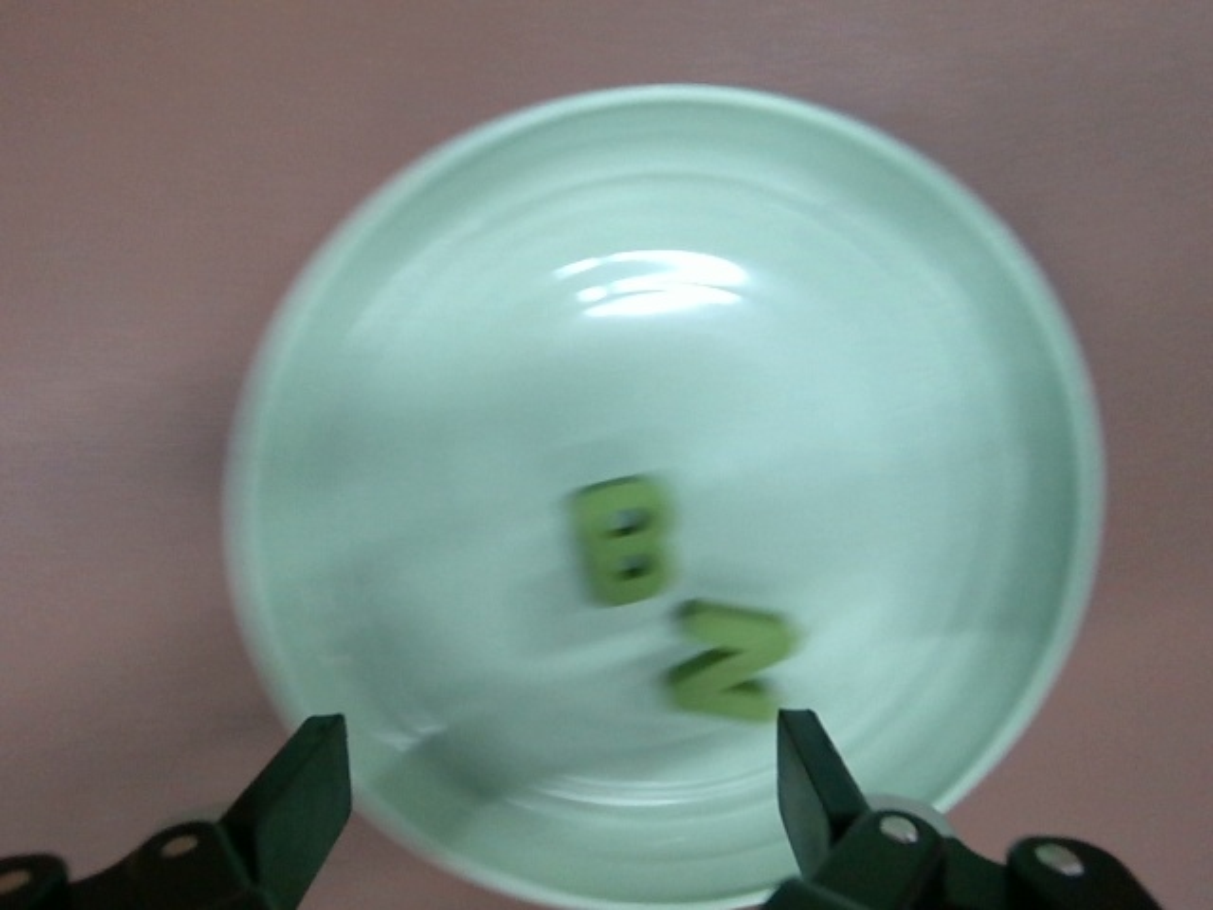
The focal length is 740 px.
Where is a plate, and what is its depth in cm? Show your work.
Pixel: (662, 323)
Opposite edges: (269, 690), (1053, 298)
Span in pixels = √((1053 - 269)² + (690 - 298)²) = 877 px
Real span ≈ 19.6 cm
Depth = focal length × real span / span in pixels = 740 × 19.6 / 877 = 16.5 cm
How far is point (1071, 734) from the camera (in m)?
0.21
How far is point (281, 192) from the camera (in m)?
0.17
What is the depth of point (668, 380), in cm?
17.9
